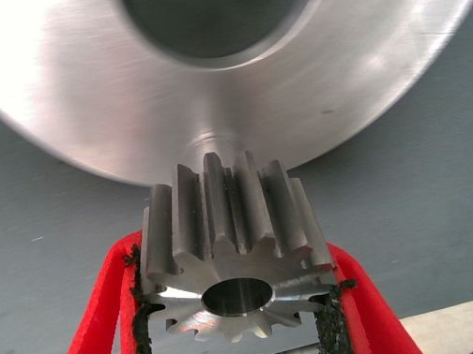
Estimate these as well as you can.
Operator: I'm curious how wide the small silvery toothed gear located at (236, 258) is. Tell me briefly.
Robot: Close to 3.7 centimetres.
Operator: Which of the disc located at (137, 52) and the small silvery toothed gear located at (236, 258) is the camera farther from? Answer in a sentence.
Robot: The disc is the farther one.
